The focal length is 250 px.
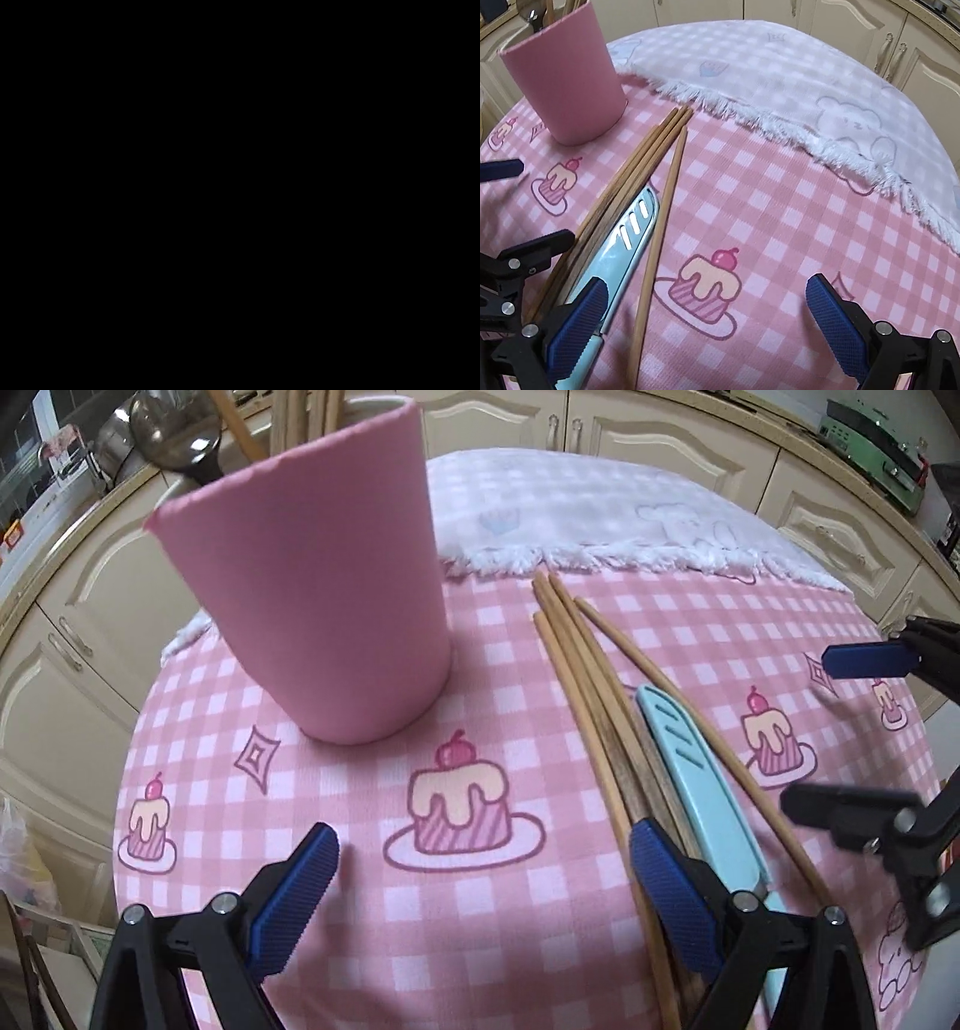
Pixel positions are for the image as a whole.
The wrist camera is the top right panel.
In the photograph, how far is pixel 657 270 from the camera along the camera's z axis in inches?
5.52

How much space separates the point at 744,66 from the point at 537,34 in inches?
7.50

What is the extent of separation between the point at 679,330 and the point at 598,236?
0.255 ft

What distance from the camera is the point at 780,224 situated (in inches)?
5.98

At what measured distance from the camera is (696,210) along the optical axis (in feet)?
0.519

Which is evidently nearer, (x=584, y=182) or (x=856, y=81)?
(x=584, y=182)

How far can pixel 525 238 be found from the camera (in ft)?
0.491

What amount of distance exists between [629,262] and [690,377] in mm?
77

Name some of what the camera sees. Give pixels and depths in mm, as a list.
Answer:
- pink cup [566,81]: 139 mm
- blue knife [621,241]: 142 mm

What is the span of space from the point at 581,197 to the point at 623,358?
117mm

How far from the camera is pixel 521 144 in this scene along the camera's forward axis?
200mm

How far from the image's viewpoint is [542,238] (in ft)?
0.382

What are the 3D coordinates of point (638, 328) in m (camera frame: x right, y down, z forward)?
(-0.046, 0.076, 0.121)

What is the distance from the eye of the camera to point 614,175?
174mm

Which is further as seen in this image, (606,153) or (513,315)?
(606,153)

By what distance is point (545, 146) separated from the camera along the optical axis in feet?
0.637

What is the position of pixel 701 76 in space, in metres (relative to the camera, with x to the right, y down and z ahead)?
(-0.017, -0.114, 0.221)

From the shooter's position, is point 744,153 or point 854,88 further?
point 854,88
